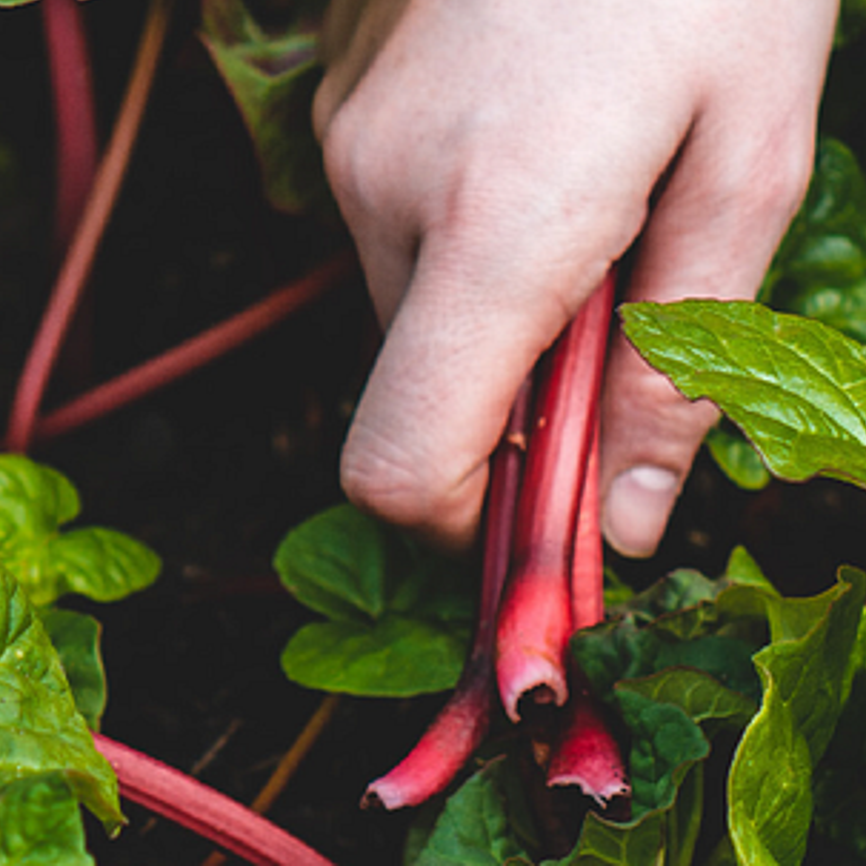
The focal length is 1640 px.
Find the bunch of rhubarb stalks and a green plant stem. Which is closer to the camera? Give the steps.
Bunch of rhubarb stalks: at (535, 587), depth: about 25.7 cm
Green plant stem: at (90, 224), depth: about 33.3 cm
Depths: 25.7 < 33.3
Closer: bunch of rhubarb stalks
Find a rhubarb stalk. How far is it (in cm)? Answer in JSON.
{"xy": [555, 513], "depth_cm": 26.4}
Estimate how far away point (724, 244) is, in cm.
26.8
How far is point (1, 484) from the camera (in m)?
0.28
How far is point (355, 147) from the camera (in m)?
0.27
